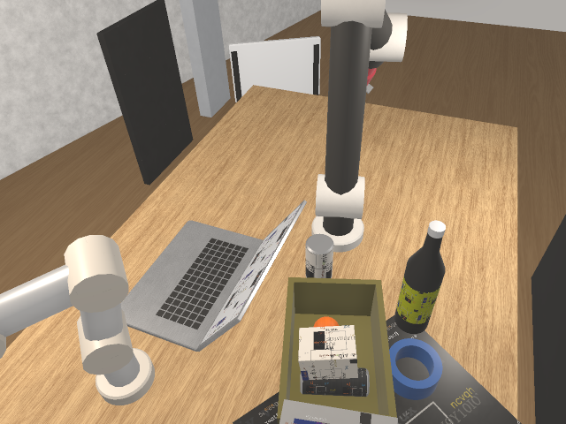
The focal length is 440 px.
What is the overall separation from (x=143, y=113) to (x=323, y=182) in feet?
5.408

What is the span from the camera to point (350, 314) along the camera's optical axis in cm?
101.3

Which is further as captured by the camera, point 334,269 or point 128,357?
point 334,269

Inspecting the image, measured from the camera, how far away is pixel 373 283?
36.90 inches

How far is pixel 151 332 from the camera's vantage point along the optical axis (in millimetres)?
996

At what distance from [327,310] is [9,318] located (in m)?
0.615

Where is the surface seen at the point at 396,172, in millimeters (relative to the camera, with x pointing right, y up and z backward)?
(366, 126, -1409)

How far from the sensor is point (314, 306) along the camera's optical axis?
1002mm

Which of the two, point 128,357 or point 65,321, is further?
point 65,321

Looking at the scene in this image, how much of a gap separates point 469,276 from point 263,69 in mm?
1405

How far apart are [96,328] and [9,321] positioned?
0.127 m

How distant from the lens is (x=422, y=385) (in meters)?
0.841

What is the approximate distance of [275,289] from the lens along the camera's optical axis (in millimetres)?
1085

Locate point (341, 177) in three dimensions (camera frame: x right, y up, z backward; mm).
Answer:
(139, 82, -1040)

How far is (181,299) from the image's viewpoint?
1057 mm

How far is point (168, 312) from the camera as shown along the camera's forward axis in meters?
1.034

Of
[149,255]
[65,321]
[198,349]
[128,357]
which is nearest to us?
[128,357]
